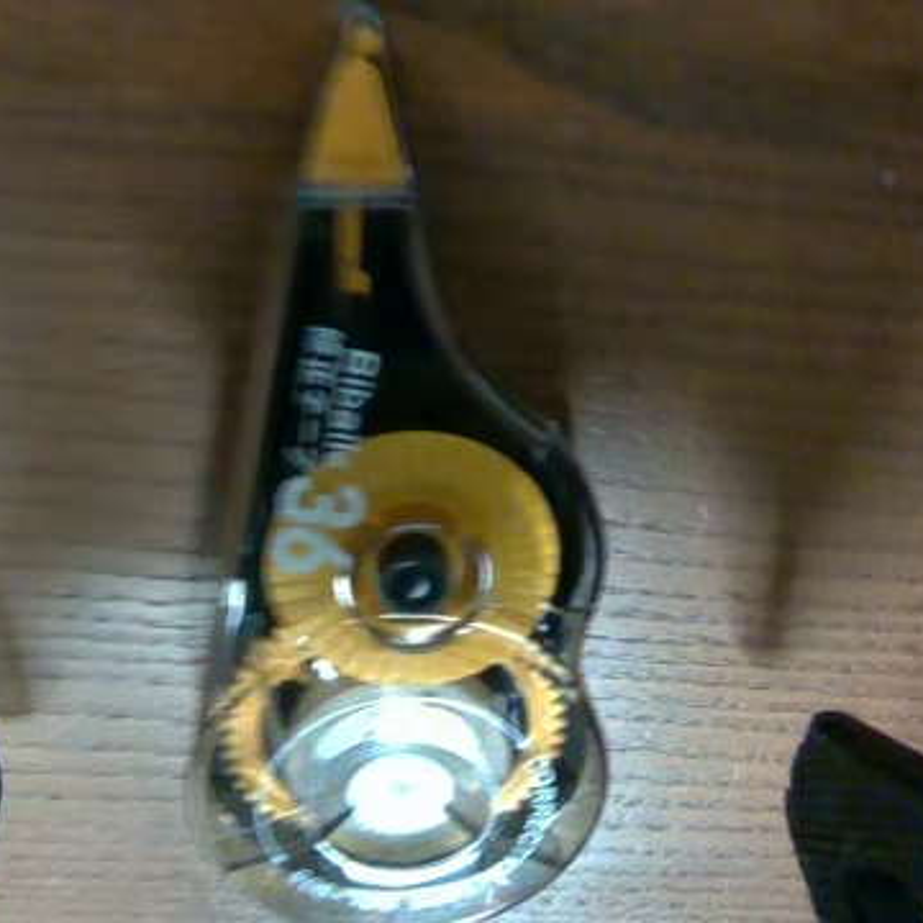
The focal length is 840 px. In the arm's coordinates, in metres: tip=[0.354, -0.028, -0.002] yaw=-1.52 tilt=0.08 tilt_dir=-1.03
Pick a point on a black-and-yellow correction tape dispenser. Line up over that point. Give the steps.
Black-and-yellow correction tape dispenser: at (393, 590)
Spot straight below the gripper: (379, 756)
Gap right in the image: about 0.000 m
Gap up in the image: about 0.026 m
Image right, in the arm's axes = (cos(yaw), sin(yaw)) = (cos(-1.52), sin(-1.52)) = (0.051, -0.999)
Image up, in the arm's axes = (-sin(yaw), cos(yaw)) = (0.999, 0.051)
Move = gap right * image right + gap up * image up = 0.000 * (0.051, -0.999) + 0.026 * (0.999, 0.051) = (0.026, 0.001) m
Target = tip + move = (0.354, -0.028) + (0.026, 0.001) = (0.380, -0.027) m
Length of the move = sqrt(0.026^2 + 0.001^2) = 0.026 m
Lined up before moving (within 0.02 m)? 0.026 >= 0.02, so no
